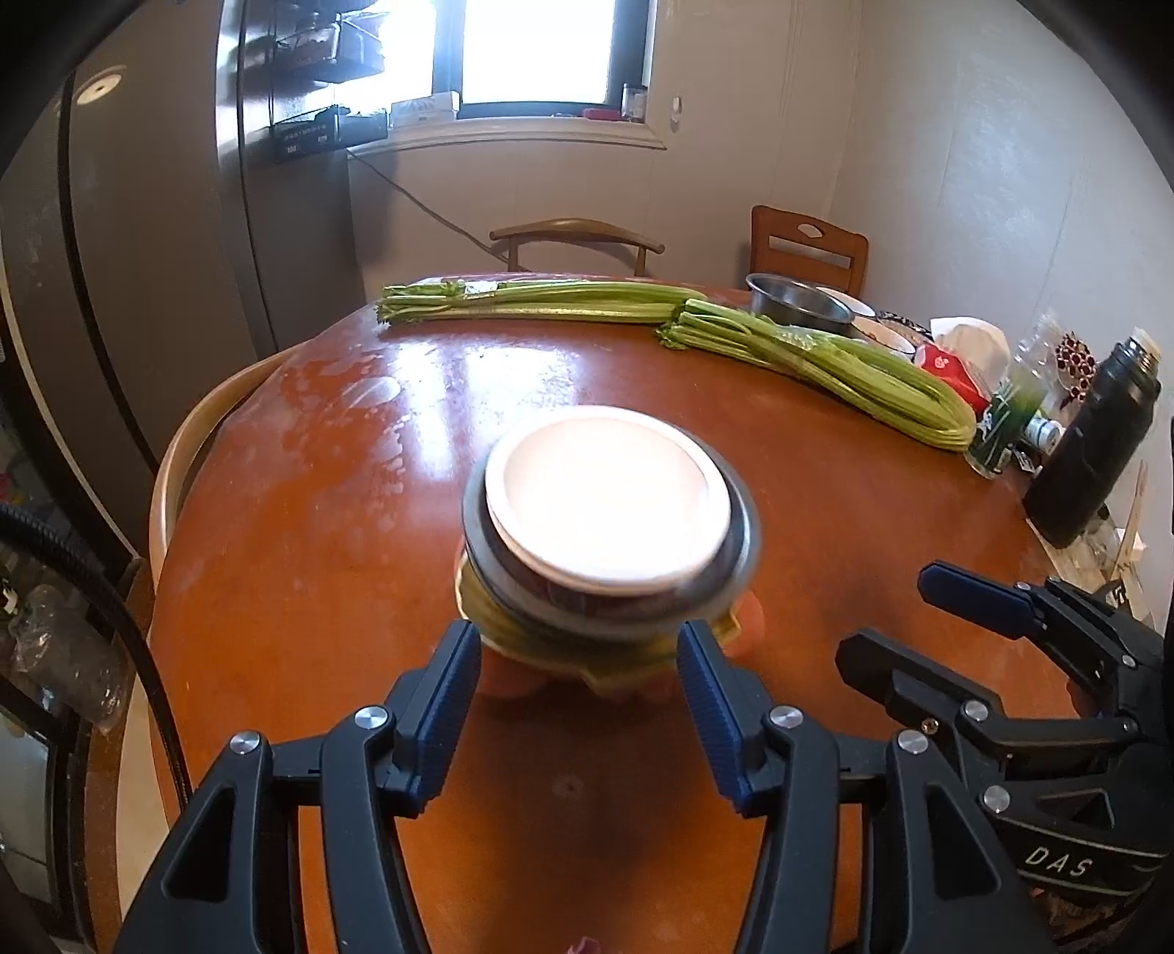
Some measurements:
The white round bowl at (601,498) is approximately 107 mm in width.
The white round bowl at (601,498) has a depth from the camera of 195 mm.
